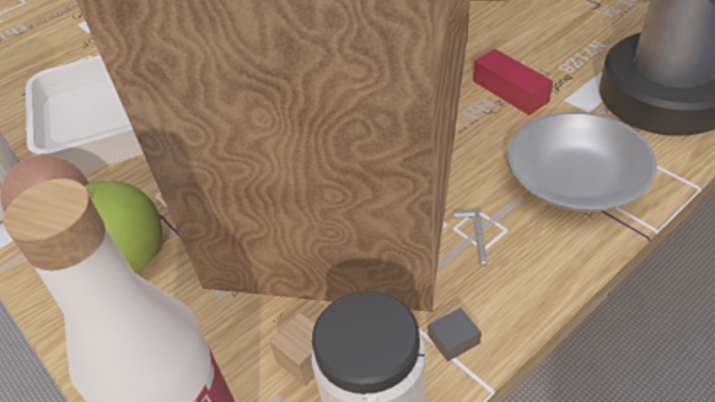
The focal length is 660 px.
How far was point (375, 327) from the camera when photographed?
1.145ft

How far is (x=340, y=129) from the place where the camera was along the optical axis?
358 millimetres

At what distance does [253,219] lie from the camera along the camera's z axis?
427 millimetres

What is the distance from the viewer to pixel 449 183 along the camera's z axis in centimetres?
55.3

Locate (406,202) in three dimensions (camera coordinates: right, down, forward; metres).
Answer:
(0.028, 0.001, 0.389)

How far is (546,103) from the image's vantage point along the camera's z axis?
61.1 centimetres

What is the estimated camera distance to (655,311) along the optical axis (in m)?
1.29

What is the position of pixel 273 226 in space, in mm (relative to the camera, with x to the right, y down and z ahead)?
(-54, 17, 429)

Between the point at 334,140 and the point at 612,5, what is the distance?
0.48 metres

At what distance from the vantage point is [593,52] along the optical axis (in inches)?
26.01

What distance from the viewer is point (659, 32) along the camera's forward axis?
1.771ft

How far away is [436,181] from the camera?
21.28 inches

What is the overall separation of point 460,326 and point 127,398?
230 millimetres

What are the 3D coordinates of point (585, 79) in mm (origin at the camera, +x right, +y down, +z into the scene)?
(215, -114, 632)
